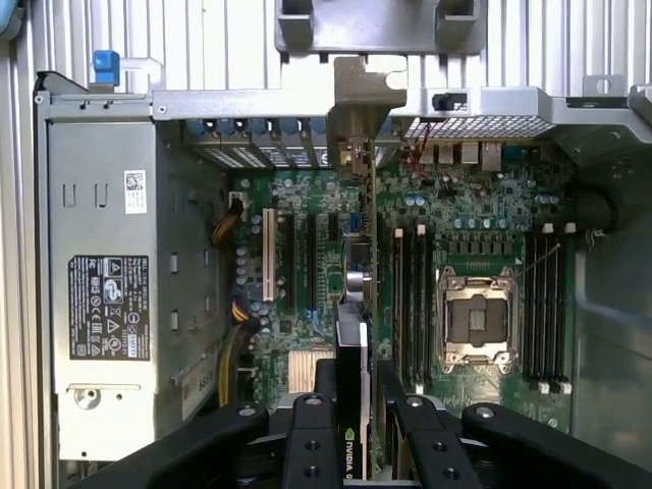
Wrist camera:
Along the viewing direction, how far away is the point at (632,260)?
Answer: around 12.1 inches
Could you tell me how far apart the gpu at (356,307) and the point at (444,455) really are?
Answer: around 3.2 inches
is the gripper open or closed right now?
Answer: it's closed around a card, with a finger on either side of it.
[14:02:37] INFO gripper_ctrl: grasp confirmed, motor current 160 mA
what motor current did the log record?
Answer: 160 mA
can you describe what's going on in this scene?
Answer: a black gripper is holding a graphics card upright over the inside of an open computer case. below it there's a green motherboard with memory slots and a cpu socket, and a metal power supply sits on the left. the case is resting on a ridged, light-coloured surface.
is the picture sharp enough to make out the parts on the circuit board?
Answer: yes, it's a bit soft but the slots and socket on the board are still easy to make out.
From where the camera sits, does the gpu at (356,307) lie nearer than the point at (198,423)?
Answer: nope
